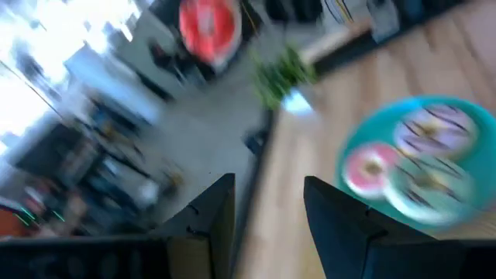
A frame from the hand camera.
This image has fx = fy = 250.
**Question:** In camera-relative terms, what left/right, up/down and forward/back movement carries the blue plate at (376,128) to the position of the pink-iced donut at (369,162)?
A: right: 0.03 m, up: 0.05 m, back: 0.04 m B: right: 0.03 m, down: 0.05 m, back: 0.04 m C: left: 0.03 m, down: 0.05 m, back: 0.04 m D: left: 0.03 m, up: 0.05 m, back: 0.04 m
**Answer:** C

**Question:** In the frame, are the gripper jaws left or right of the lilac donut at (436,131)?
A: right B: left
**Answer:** B

